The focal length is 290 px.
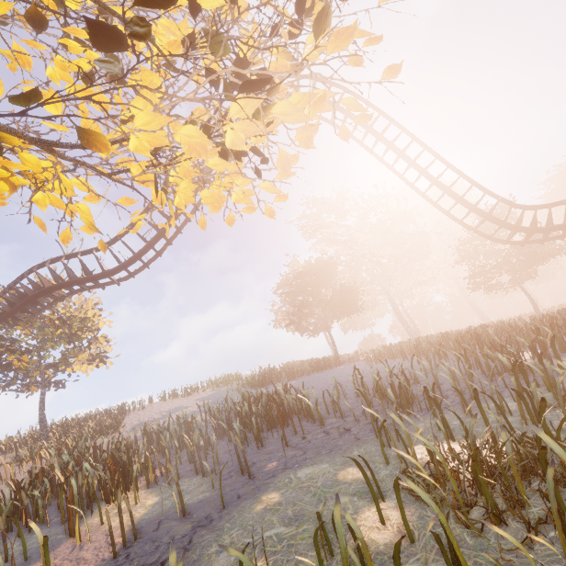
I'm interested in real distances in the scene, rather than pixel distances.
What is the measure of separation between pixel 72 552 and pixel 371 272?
41.7 m

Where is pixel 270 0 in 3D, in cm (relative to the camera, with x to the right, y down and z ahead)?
(-15, -339, 356)

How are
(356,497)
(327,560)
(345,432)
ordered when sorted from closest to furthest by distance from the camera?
(327,560), (356,497), (345,432)

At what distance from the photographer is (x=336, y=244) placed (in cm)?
4129

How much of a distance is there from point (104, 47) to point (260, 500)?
6788mm

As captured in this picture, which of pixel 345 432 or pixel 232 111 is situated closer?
pixel 232 111

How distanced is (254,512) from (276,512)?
0.44 metres

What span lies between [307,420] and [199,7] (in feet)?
32.8

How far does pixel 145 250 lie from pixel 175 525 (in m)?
12.8

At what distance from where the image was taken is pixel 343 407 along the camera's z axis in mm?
10050

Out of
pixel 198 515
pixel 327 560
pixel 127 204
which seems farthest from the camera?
pixel 127 204

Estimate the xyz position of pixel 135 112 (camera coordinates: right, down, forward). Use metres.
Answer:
(-1.88, -2.17, 3.76)

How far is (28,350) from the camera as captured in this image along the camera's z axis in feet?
59.4

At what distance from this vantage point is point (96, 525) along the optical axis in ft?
20.9

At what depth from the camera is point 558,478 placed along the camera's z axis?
150 inches

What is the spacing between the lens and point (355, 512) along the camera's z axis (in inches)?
168

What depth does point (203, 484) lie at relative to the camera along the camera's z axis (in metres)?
6.95

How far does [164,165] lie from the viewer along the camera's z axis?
4.90 meters

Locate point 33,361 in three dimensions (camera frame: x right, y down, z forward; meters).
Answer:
(-15.21, 4.80, 17.80)

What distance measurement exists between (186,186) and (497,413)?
24.9 ft

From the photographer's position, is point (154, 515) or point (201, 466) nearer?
point (154, 515)

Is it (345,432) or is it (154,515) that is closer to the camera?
(154,515)

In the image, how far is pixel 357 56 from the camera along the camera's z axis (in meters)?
4.71
